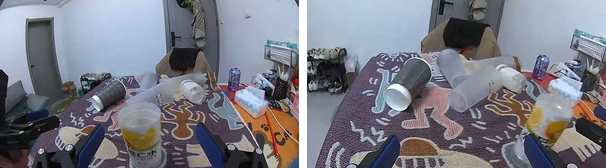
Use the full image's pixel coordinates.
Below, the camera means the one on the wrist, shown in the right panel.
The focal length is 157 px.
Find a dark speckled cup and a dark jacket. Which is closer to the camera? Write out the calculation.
Dark speckled cup: pixel (409, 84), depth ≈ 33.4 cm
Dark jacket: pixel (465, 36), depth ≈ 109.0 cm
Depths: 33.4 < 109.0
Closer: dark speckled cup
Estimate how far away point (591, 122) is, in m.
0.126
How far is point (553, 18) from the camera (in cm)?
106.9
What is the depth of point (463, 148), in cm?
27.0
